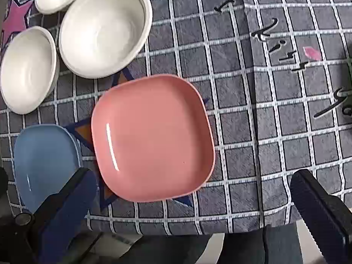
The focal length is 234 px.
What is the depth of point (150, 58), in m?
0.292
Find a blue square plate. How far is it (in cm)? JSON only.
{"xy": [45, 164], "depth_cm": 29.1}
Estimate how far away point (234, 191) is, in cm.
26.1
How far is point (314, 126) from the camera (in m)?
0.259
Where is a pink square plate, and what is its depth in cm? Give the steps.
Pixel: (151, 137)
Endpoints: (140, 78), (164, 200)
Apparent size = √((164 - 140)² + (200 - 78)²) = 124 px
Real size ≈ 15.1 cm
Distance from the camera = focal length · real size / apparent size = 234 · 15.1 / 124 = 28.5 cm
